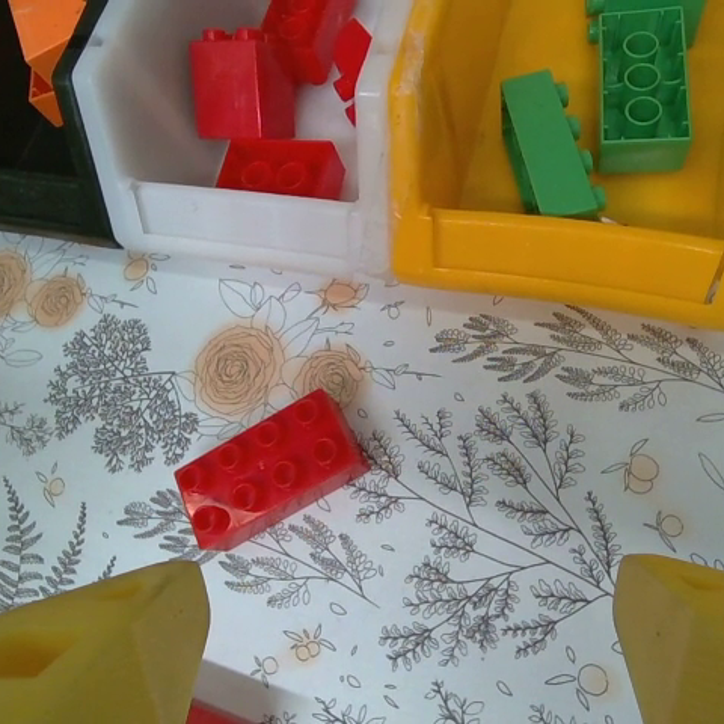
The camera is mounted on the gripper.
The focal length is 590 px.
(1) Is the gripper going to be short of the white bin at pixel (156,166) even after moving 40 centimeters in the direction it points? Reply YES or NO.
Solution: NO
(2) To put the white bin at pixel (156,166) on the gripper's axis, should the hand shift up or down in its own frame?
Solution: up
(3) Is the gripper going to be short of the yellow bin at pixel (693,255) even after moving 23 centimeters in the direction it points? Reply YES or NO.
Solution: NO
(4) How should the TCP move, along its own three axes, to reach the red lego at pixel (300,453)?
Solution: 3.7 centimeters to the left, 4.5 centimeters down and 10.5 centimeters forward
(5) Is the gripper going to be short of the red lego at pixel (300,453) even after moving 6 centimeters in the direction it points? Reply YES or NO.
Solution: YES
